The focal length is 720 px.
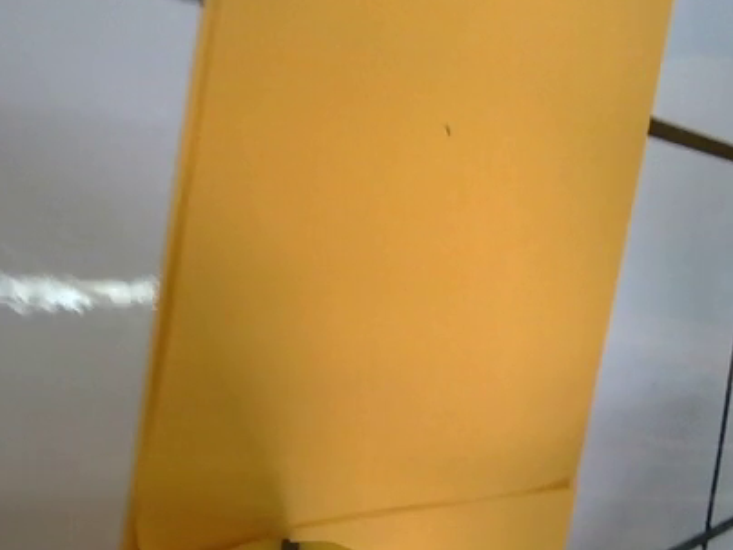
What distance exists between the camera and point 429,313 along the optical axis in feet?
0.36

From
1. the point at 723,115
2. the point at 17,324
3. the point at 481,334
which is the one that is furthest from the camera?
the point at 723,115

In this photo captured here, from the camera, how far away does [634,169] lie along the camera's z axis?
150 millimetres

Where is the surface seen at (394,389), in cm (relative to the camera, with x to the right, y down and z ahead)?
(0.4, 1.7, 10.6)

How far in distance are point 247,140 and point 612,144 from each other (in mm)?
84

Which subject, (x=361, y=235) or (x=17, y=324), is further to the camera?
(x=361, y=235)

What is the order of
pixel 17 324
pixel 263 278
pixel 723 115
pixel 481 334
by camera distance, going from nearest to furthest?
pixel 17 324 < pixel 263 278 < pixel 481 334 < pixel 723 115

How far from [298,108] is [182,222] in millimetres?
21

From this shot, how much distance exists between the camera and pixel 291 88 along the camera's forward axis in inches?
3.44

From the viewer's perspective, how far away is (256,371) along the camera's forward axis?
8.8 centimetres

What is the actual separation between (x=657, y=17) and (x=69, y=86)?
12.2 cm

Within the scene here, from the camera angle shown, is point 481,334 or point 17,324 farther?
point 481,334

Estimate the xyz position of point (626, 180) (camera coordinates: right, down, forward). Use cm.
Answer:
(5.0, -1.8, 14.8)

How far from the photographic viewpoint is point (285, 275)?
90 millimetres

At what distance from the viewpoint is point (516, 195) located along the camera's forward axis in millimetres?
123

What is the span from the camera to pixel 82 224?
7.0 cm

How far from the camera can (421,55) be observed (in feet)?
0.34

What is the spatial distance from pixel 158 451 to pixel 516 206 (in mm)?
72

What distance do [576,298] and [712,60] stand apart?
0.227 feet

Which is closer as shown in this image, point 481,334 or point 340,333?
point 340,333

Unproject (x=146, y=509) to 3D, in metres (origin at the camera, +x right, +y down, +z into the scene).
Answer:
(-0.025, 0.027, 0.078)

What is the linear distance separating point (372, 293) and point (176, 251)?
0.03 m

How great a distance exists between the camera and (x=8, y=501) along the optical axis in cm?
6.7
